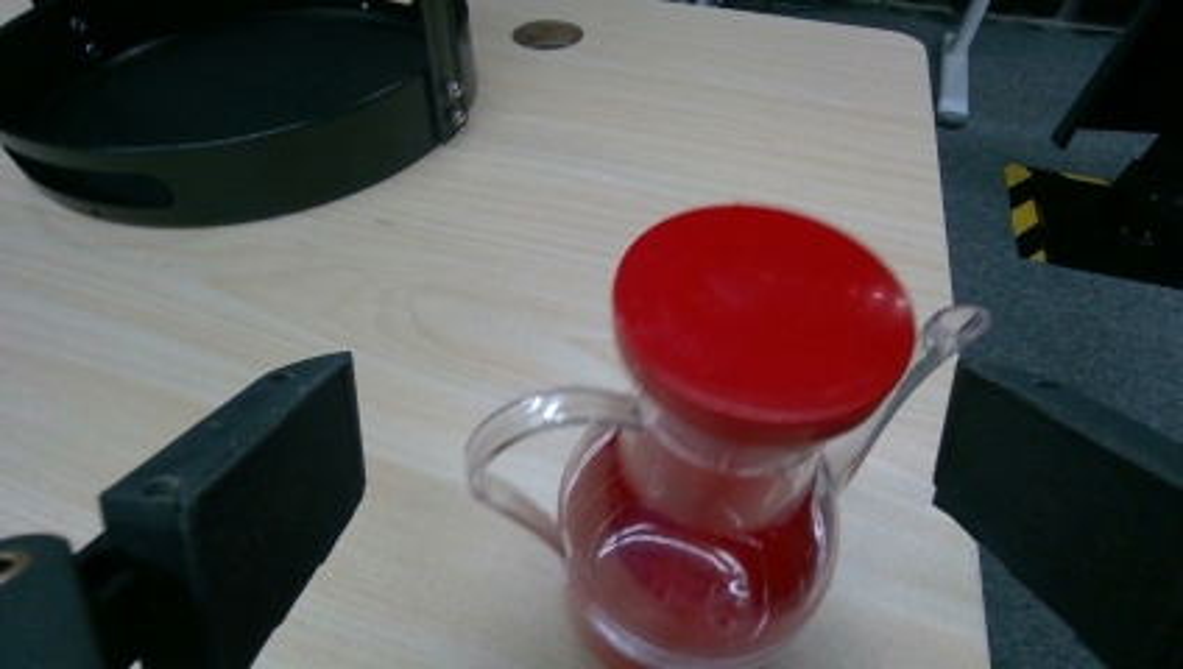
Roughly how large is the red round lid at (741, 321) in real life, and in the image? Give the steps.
Real span ≈ 4.2 cm
Opposite edges: (615, 307), (914, 342)
Apparent span = √((914 − 615)² + (342 − 307)²) = 301 px
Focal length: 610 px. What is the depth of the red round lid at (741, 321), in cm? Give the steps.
Distance = focal length × real span ÷ apparent span = 610 × 4.2 ÷ 301 = 8.5 cm
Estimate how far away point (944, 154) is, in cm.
141.9
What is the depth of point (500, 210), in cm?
29.0
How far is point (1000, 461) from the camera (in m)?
0.08
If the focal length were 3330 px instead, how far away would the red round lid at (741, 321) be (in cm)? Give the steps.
Distance = focal length × real span ÷ apparent span = 3330 × 4.2 ÷ 301 = 46.5 cm
